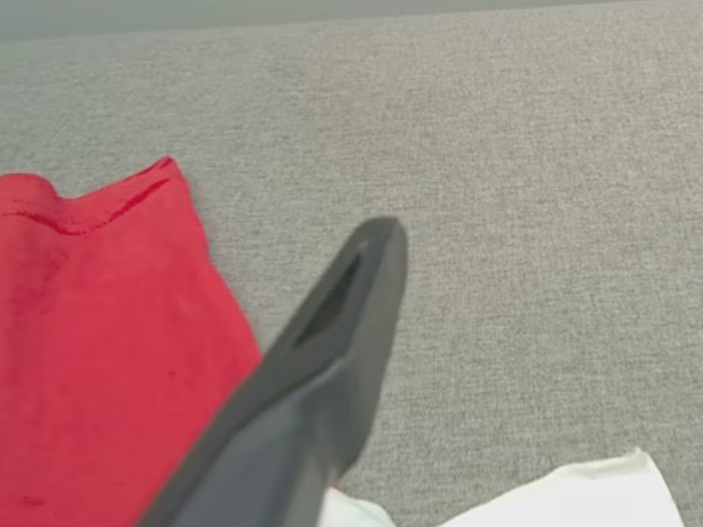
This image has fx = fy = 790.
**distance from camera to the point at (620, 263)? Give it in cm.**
27.8 cm.

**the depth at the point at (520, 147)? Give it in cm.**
33.1 cm.

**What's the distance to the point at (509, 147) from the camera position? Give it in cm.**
33.2 cm.

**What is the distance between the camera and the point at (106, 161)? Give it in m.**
0.365 m.

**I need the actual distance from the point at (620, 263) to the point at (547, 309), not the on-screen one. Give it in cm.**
3.5 cm.

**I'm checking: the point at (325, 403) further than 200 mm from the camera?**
No.

